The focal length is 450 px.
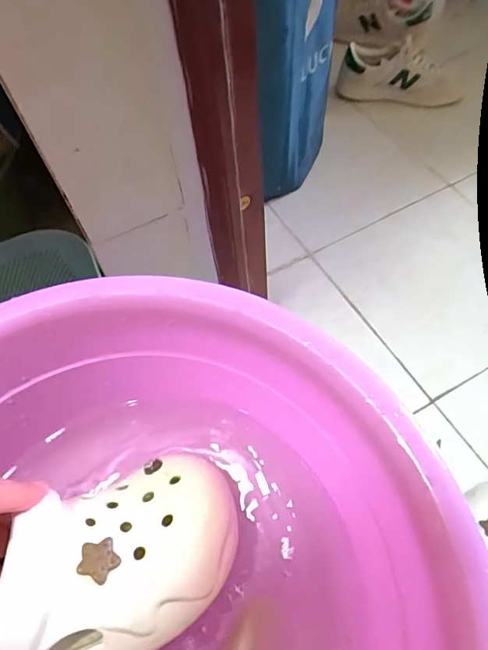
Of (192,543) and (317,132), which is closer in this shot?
(192,543)

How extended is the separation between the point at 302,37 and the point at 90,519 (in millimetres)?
621

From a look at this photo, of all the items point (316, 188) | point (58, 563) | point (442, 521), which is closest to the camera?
point (442, 521)

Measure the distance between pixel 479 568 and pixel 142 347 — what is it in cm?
26.0

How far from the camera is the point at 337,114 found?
1.00m

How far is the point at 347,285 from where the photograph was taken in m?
0.73

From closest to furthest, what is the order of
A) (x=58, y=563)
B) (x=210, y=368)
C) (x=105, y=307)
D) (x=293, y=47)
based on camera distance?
(x=58, y=563) → (x=105, y=307) → (x=210, y=368) → (x=293, y=47)

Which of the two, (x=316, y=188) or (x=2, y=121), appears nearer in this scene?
(x=2, y=121)

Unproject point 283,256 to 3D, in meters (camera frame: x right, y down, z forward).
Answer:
(0.066, -0.116, 0.757)

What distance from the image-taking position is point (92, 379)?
0.38 m

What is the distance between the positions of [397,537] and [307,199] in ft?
2.42

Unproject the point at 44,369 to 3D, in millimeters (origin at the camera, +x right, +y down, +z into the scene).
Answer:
(-156, 35, 354)

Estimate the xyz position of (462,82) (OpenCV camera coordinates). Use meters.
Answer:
(0.474, -0.527, 0.980)

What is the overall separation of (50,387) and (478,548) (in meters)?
0.32

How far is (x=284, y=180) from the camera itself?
31.03 inches

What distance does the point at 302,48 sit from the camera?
0.62 meters

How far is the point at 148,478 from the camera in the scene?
33.8 centimetres

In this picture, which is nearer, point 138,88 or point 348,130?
point 138,88

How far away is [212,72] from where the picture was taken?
38.4 cm

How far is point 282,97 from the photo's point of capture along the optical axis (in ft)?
2.11

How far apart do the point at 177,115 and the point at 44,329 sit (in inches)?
10.41

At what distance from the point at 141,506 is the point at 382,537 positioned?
0.543 ft

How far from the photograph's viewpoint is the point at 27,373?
0.35 m
